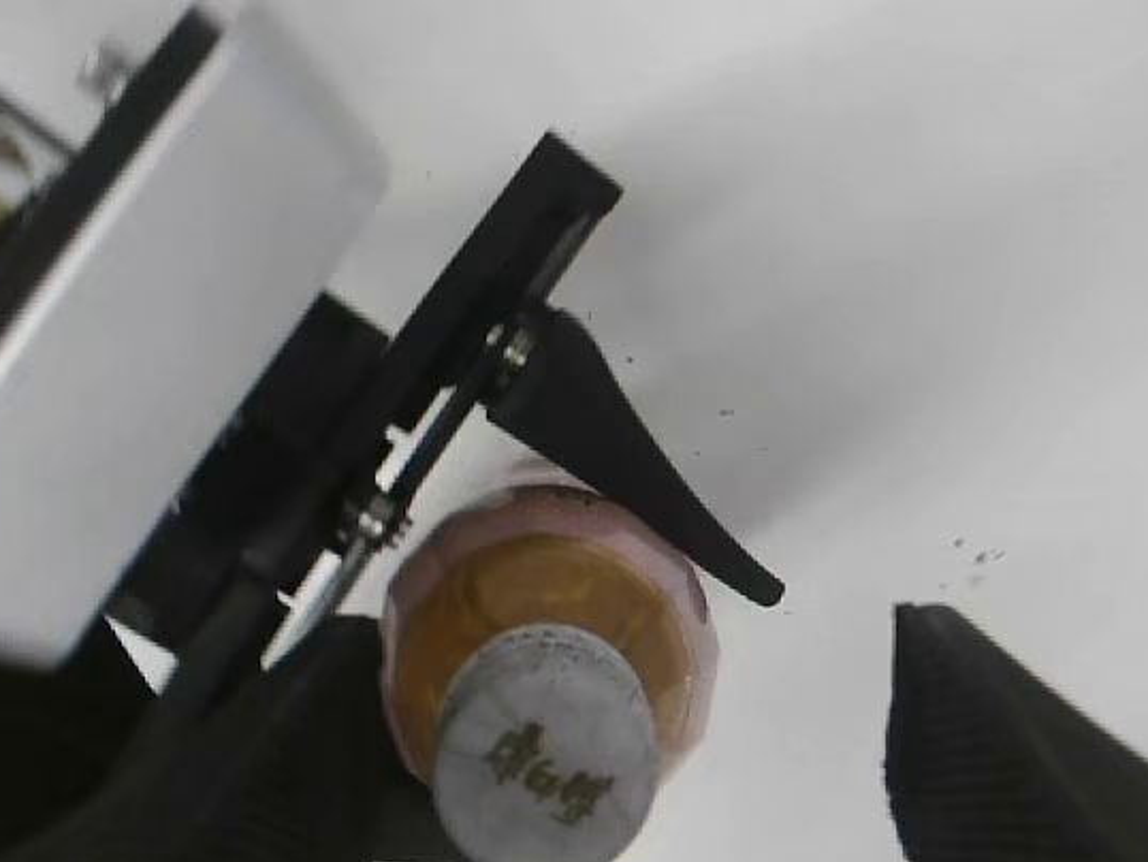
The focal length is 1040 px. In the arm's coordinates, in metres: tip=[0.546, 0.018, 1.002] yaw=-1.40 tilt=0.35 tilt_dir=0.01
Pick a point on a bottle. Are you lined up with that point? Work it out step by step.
Bottle: at (551, 645)
Going straight down, the gripper lands at: (629, 637)
Offset right in the picture ≈ -0.011 m
Offset up in the picture ≈ 0.001 m
Picture right, in the arm's axes = (cos(yaw), sin(yaw)) = (cos(-1.40), sin(-1.40)) = (0.170, -0.985)
Picture up, in the arm's axes = (-sin(yaw), cos(yaw)) = (0.985, 0.170)
Move = offset right * picture right + offset up * picture up = -0.011 * (0.170, -0.985) + 0.001 * (0.985, 0.170) = (-0.001, 0.011) m
Target = tip + move = (0.546, 0.018) + (-0.001, 0.011) = (0.545, 0.029) m
Length of the move = sqrt((-0.001)^2 + 0.011^2) = 0.011 m
Lined up (within 0.02 m)? 0.011 < 0.02, so yes
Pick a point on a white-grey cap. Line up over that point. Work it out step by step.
White-grey cap: at (547, 752)
Going straight down, the gripper lands at: (629, 637)
Offset right in the picture ≈ -0.012 m
Offset up in the picture ≈ -0.011 m
Picture right, in the arm's axes = (cos(yaw), sin(yaw)) = (cos(-1.40), sin(-1.40)) = (0.170, -0.985)
Picture up, in the arm's axes = (-sin(yaw), cos(yaw)) = (0.985, 0.170)
Move = offset right * picture right + offset up * picture up = -0.012 * (0.170, -0.985) + (-0.011) * (0.985, 0.170) = (-0.013, 0.010) m
Target = tip + move = (0.546, 0.018) + (-0.013, 0.010) = (0.533, 0.028) m
Length of the move = sqrt((-0.013)^2 + 0.010^2) = 0.016 m
Already lined up (within 0.02 m)? 0.016 < 0.02, so yes
